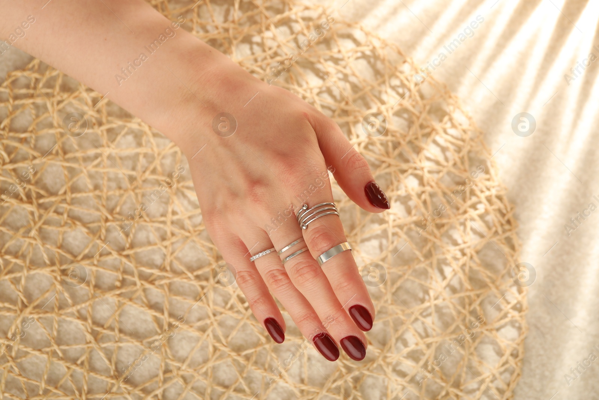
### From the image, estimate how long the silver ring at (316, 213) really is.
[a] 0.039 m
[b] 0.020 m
[b]

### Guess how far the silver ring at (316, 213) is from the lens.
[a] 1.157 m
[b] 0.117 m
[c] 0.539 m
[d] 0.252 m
[d]

